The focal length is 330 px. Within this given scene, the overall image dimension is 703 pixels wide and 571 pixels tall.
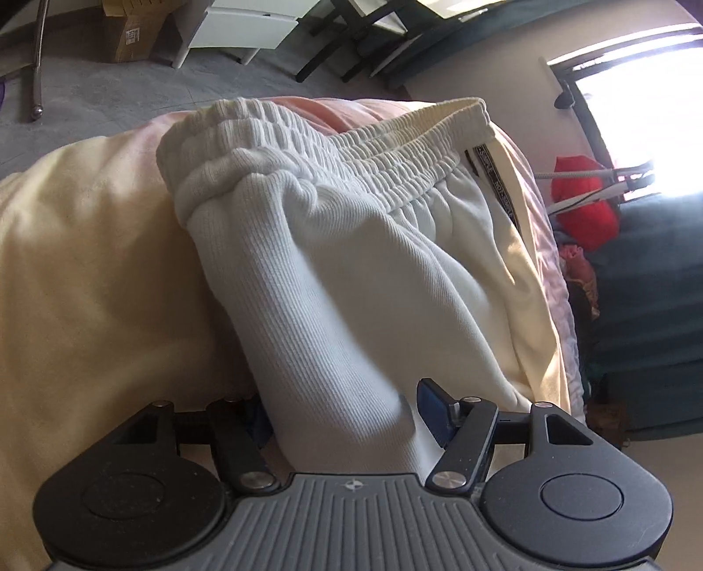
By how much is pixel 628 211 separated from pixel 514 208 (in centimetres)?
143.6

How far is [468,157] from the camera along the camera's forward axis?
0.30 metres

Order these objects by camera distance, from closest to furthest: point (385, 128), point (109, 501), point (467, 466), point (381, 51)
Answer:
point (109, 501)
point (467, 466)
point (385, 128)
point (381, 51)

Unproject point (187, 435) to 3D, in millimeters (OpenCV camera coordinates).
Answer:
(-50, 39, 84)

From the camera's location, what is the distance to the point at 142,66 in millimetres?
672

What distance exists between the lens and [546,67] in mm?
1112

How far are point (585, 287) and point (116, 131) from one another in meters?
1.91

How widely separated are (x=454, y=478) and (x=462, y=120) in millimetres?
316

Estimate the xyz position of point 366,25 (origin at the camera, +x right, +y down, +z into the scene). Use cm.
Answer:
(4.7, -99.5, 84.6)

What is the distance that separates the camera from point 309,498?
0.06 metres

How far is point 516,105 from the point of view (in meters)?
1.31

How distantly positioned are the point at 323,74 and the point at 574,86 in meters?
1.29

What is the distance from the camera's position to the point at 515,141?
1398 millimetres

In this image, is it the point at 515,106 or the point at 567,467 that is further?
the point at 515,106

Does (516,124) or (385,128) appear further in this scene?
(516,124)

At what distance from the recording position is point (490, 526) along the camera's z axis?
0.152 feet

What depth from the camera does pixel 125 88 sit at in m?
0.64
